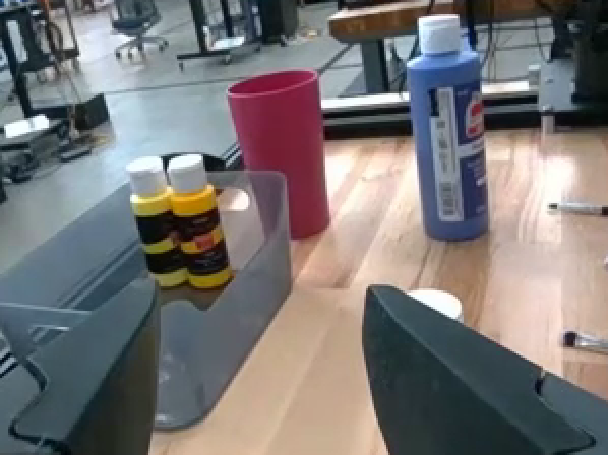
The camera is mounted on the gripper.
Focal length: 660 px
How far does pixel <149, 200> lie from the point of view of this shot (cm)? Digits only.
43.9
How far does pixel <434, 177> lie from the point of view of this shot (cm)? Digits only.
50.7
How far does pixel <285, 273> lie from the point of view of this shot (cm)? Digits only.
46.6
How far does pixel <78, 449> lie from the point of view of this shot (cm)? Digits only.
5.9
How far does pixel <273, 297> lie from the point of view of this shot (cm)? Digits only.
44.5
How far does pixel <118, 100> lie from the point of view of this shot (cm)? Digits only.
496.2
